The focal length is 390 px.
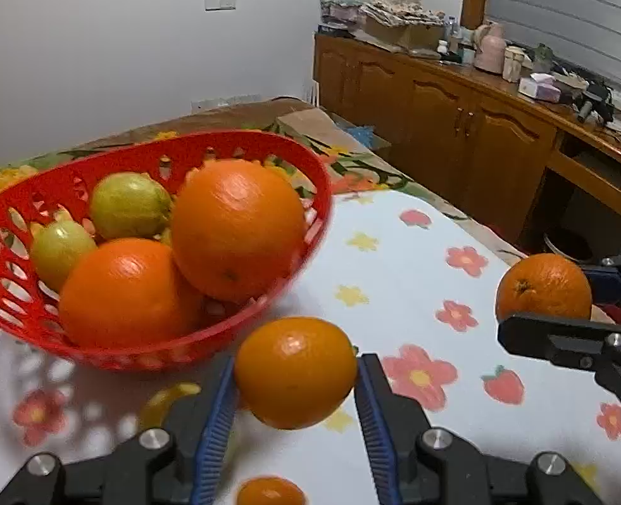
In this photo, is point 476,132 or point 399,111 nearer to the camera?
point 476,132

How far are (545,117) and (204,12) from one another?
1695mm

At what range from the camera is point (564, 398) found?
24.0 centimetres

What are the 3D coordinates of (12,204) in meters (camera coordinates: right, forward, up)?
(-0.227, 0.231, 0.038)

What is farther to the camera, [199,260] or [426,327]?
[426,327]

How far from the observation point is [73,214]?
0.28m

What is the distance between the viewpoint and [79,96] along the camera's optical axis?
1.63 metres

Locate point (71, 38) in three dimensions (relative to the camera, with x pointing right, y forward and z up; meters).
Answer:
(-1.159, 1.429, 1.063)

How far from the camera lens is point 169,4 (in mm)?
1596

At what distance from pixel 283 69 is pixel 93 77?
3.631 feet

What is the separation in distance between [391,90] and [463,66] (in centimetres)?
37.1

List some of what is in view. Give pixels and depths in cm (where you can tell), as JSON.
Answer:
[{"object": "desk", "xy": [524, 414], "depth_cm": 23.0}, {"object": "smooth orange", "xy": [296, 372], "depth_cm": 10.4}, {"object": "red basket", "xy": [5, 287]}]

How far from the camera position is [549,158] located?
45.01 inches

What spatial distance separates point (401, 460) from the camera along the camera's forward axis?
7.4 cm

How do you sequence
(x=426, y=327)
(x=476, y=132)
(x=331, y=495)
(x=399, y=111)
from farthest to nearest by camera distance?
(x=399, y=111), (x=476, y=132), (x=426, y=327), (x=331, y=495)

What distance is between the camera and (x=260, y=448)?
8.07 inches

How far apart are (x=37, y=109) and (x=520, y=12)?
2446 mm

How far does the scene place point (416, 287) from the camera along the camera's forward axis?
0.33 m
